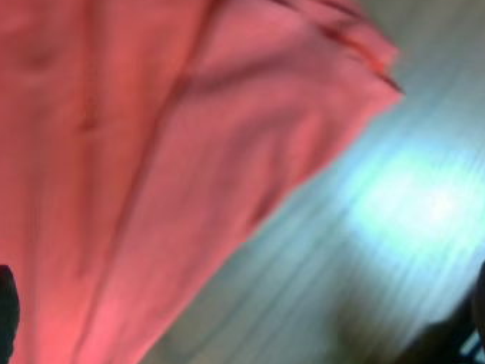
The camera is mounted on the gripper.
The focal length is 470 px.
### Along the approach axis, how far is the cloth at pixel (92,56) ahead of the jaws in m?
Roughly 0.210 m ahead of the tips.

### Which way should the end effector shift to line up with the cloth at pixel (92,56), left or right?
I'm going with left.

